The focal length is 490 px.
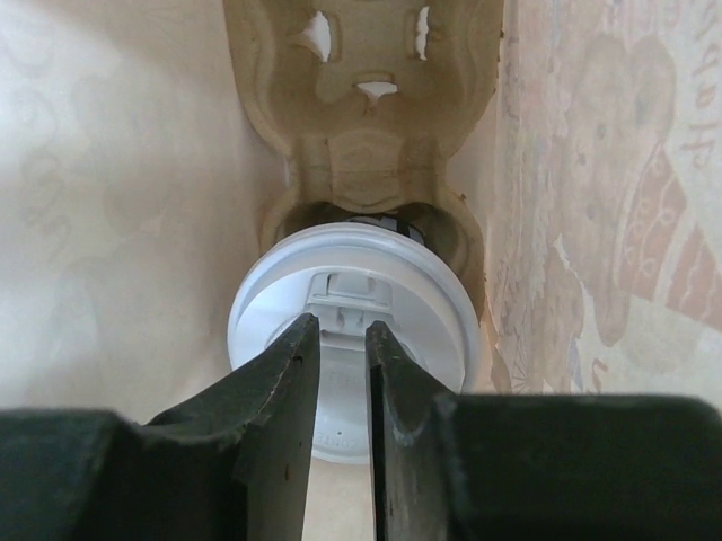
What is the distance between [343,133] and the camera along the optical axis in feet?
0.911

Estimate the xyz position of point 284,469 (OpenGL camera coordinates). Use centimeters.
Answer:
(-1.5, -3.8, -9.3)

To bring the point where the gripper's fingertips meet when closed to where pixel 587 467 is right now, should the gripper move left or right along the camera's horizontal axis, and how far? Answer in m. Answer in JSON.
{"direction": "right", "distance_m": 0.021}

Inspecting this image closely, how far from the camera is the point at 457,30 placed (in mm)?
259

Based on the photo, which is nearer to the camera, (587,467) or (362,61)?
(587,467)

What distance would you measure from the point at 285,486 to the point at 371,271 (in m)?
0.077

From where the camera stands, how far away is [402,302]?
157 millimetres

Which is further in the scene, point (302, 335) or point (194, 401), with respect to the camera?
point (302, 335)

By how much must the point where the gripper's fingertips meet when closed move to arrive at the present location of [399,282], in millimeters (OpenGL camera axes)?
(18, 13, -6)

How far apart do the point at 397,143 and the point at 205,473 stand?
256 millimetres

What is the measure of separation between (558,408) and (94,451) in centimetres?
3.3

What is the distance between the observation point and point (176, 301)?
243 millimetres

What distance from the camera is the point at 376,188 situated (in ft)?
0.962

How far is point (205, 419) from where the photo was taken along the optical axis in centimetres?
7.2

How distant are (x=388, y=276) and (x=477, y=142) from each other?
17.0 cm

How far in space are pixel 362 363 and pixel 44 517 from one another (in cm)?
13.4

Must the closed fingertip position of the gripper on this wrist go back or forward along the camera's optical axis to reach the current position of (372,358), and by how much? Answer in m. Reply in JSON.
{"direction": "back", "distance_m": 0.041}

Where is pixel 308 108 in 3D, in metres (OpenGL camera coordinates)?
(-0.029, 0.089, -0.265)

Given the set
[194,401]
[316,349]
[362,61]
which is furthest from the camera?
[362,61]

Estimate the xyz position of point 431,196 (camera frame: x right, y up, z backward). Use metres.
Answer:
(0.043, 0.045, -0.294)

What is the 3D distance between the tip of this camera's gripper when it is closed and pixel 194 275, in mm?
125

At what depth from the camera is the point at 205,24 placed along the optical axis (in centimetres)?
21.2

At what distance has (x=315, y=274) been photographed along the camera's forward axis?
0.158m

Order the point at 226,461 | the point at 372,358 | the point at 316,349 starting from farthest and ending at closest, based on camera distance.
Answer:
the point at 316,349 > the point at 372,358 > the point at 226,461

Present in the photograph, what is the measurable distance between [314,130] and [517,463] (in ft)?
0.847

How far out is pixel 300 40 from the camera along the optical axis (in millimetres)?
248

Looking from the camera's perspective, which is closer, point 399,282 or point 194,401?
point 194,401
